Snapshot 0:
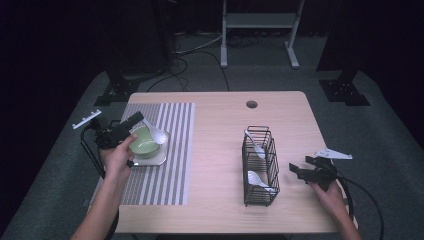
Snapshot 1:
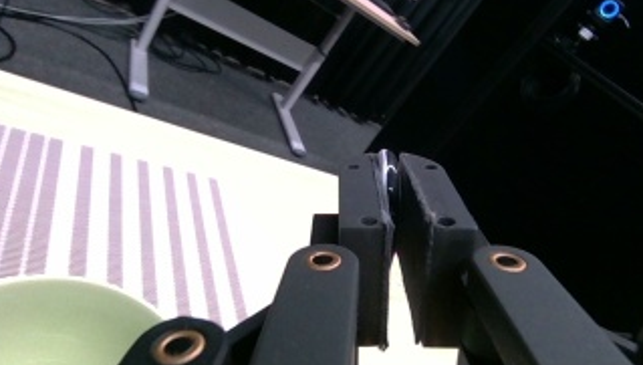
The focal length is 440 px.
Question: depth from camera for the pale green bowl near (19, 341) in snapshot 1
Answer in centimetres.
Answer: ~20.6cm

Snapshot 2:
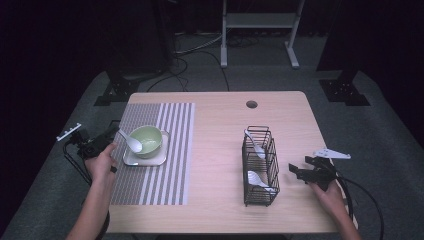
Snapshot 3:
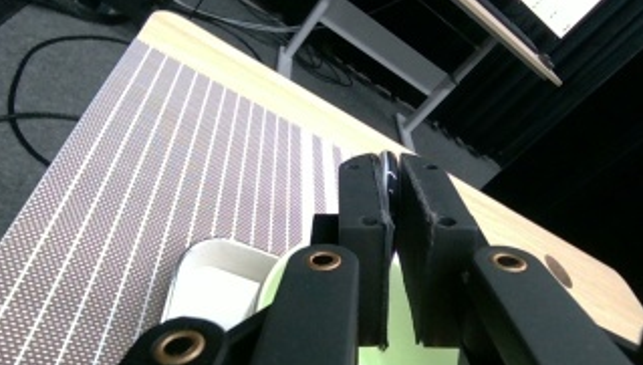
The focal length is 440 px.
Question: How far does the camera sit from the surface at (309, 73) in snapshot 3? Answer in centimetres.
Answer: ~214.4cm

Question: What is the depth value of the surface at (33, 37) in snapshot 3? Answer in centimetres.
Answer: ~122.7cm

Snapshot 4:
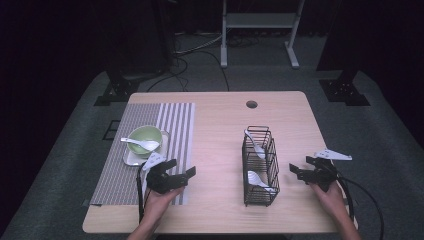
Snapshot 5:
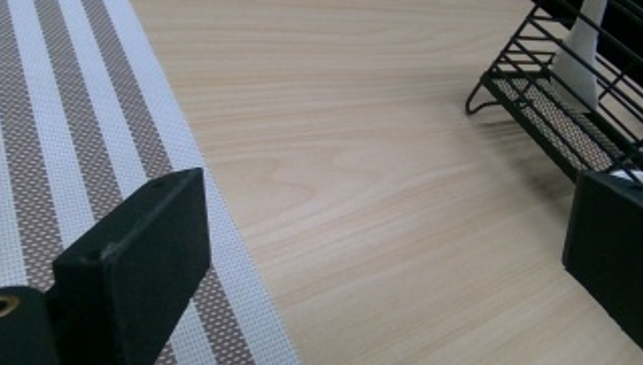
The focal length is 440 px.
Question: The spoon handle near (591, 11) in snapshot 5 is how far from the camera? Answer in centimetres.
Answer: ~23.0cm

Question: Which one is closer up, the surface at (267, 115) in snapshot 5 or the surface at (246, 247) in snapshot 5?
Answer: The surface at (246, 247) in snapshot 5

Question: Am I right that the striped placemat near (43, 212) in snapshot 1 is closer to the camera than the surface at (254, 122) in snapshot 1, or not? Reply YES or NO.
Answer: YES

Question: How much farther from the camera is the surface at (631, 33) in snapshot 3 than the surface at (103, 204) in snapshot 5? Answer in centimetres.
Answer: 205.8cm

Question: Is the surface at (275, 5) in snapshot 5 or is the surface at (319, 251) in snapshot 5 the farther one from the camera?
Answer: The surface at (275, 5) in snapshot 5

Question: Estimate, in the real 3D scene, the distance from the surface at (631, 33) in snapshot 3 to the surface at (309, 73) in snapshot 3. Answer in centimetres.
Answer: ~177.2cm

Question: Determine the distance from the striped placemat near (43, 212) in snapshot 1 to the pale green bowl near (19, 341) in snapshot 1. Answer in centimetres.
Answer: ~12.8cm

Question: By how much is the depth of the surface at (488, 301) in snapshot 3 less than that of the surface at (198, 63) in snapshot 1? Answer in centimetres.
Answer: 214.8cm

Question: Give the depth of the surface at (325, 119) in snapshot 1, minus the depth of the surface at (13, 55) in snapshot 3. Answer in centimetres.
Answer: 148.2cm

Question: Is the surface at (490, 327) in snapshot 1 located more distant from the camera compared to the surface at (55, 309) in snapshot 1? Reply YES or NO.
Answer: NO

